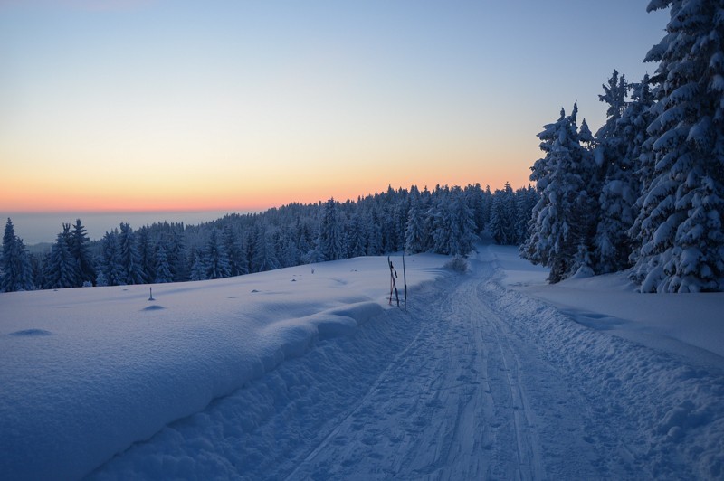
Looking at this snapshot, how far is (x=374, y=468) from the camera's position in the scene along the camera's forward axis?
517 centimetres

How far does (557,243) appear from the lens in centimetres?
2538

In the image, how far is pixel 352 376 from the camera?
344 inches

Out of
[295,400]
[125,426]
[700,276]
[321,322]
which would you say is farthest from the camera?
[700,276]

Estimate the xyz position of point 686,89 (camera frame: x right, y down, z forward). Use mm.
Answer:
(12018, -5581, 13547)

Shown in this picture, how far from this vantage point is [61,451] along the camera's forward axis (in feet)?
13.5

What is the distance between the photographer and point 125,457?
15.3 feet

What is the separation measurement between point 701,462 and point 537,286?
23.4m

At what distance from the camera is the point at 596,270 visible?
24.8 meters

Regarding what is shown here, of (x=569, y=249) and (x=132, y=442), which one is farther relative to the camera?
(x=569, y=249)

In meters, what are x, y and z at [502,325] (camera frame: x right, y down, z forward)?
(5.53, 3.32, 14.37)

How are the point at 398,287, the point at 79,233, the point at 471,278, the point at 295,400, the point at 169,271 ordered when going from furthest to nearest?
the point at 169,271
the point at 79,233
the point at 471,278
the point at 398,287
the point at 295,400

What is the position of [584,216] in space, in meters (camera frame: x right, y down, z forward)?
(15.22, -1.64, 25.05)

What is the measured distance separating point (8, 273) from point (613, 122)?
214 ft

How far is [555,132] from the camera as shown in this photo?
26.3 meters

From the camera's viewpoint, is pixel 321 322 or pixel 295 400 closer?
pixel 295 400

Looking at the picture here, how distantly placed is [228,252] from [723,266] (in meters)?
67.6

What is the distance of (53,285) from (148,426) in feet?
176

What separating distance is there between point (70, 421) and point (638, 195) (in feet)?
95.8

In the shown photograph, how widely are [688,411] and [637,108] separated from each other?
942 inches

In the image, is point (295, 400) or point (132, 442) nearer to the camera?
point (132, 442)

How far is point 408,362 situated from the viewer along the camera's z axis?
988cm

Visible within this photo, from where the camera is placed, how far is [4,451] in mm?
3881
